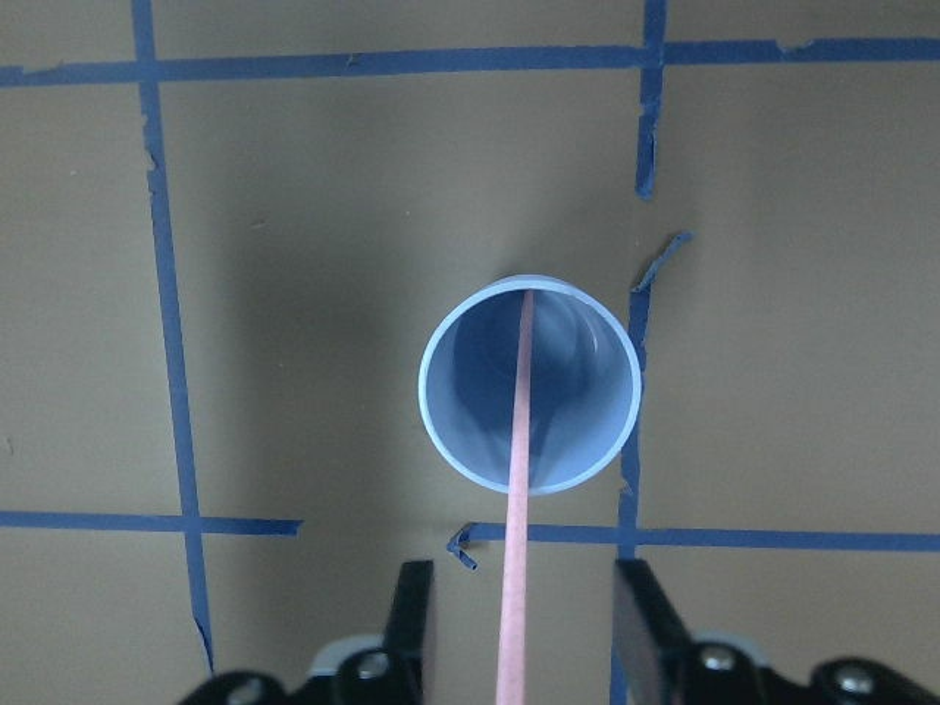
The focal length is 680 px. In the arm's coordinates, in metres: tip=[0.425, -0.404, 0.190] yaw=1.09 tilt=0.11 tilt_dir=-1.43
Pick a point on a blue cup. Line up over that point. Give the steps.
Blue cup: pixel (585, 367)
Going straight down, the gripper lands at: (527, 496)
Gap right in the picture ≈ 0.027 m
Gap up in the picture ≈ 0.024 m
Picture right, in the arm's axes = (cos(yaw), sin(yaw)) = (cos(1.09), sin(1.09)) = (0.462, 0.887)
Picture up, in the arm's axes = (-sin(yaw), cos(yaw)) = (-0.887, 0.462)
Move = gap right · picture right + gap up · picture up = 0.027 · (0.462, 0.887) + 0.024 · (-0.887, 0.462) = (-0.009, 0.035) m
Target = tip + move = (0.425, -0.404) + (-0.009, 0.035) = (0.416, -0.369) m
Length of the move = √((-0.009)² + 0.035²) = 0.036 m
Lined up already (within 0.02 m)? 0.036 ≥ 0.02, so no
